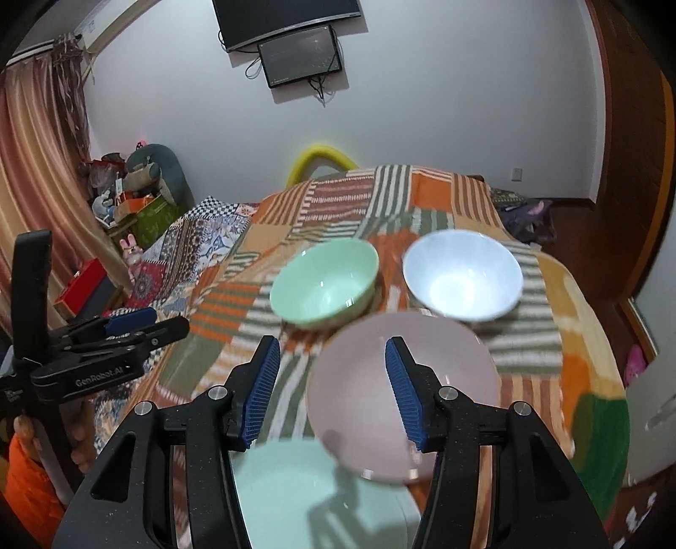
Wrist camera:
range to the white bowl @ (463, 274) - 31.6 cm
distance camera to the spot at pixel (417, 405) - 7.6 cm
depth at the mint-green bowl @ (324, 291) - 36.4 cm
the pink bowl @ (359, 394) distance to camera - 23.2 cm
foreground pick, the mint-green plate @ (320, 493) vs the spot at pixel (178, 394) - The mint-green plate @ (320, 493)
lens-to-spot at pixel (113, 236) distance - 125.3 cm
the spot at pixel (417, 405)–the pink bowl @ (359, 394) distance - 17.0 cm
